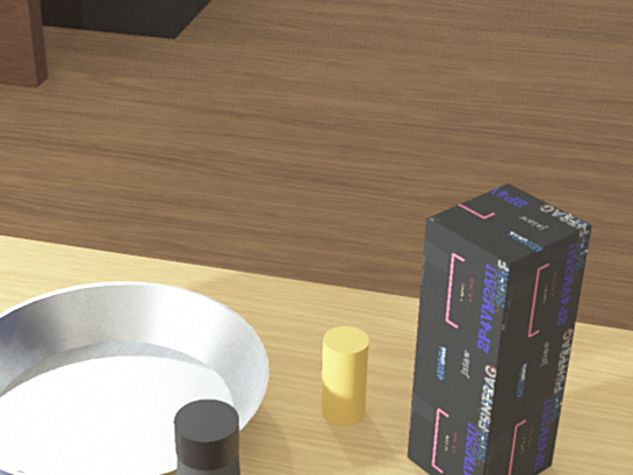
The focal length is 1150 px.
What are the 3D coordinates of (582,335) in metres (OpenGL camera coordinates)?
(0.223, -0.082, -0.974)

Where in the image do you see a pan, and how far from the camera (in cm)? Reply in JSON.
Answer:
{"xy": [94, 393], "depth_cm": 88.6}

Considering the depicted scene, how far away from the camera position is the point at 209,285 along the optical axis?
3.371 feet

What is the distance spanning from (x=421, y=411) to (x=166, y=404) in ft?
0.659

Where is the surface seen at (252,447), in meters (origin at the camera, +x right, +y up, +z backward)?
(-0.047, -0.155, -0.844)

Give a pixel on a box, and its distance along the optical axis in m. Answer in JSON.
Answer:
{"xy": [494, 340], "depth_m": 0.720}

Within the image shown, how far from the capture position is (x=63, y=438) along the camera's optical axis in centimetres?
84.0

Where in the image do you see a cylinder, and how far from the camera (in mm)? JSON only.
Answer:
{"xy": [344, 375], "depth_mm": 842}

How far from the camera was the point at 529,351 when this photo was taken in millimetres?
745

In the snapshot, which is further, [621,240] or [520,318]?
[621,240]

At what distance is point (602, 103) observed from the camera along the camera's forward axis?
9.338 ft

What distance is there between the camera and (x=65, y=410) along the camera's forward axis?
867mm

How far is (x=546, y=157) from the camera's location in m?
2.595

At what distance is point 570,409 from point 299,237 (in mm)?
1413

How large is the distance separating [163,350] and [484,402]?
0.301 m

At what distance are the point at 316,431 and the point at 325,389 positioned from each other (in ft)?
0.107

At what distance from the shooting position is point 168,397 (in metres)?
0.883

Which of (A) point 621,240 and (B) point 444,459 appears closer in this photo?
(B) point 444,459

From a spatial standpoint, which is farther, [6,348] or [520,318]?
[6,348]

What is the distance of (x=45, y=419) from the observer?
85.7 centimetres
